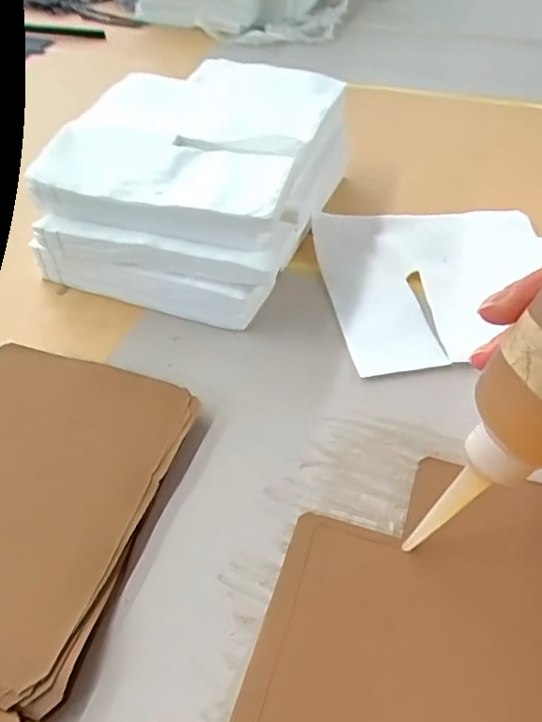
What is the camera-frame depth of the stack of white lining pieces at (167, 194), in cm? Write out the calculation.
Opposite edges: (26, 174), (343, 174)
True size across the line of sight ≈ 26.1 cm
Apparent size = 343 - 26 = 317 px
Focal length ≈ 570 px
Distance = focal length × true size / apparent size = 570 × 26.1 / 317 = 46.9 cm
